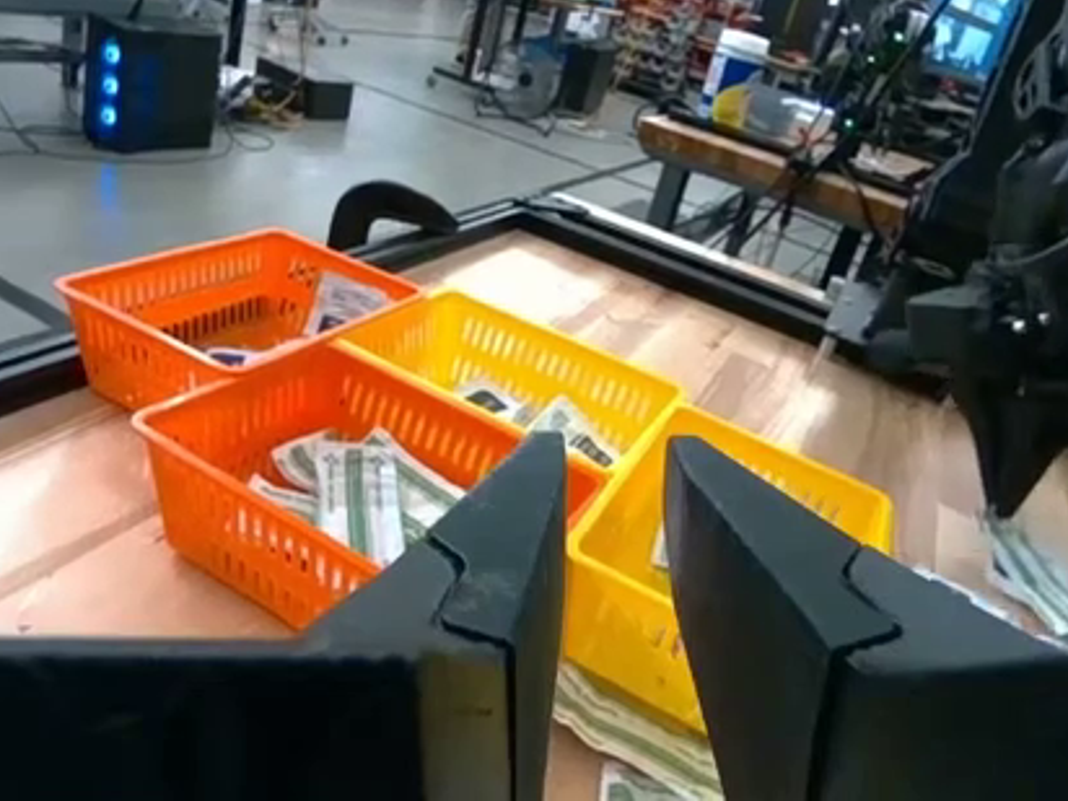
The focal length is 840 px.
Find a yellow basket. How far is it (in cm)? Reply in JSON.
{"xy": [620, 607], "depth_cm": 29.8}
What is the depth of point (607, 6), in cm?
391.3
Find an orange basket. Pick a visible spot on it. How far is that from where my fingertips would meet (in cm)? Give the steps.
Where the fingertips would meet: at (621, 486), depth ~ 11.0 cm
Orange basket: at (221, 294), depth ~ 48.0 cm
Ahead = object depth - fingertip depth = 48.0 - 11.0 = 37.0 cm
Right of the fingertips ~ -19.4 cm
Down from the fingertips ~ -4.5 cm
Total distance = sqrt(ahead**2 + right**2 + down**2) = sqrt(37.0**2 + (-19.4)**2 + (-4.5)**2) = 42.0 cm
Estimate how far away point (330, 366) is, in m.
0.397
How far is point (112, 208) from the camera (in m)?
2.358
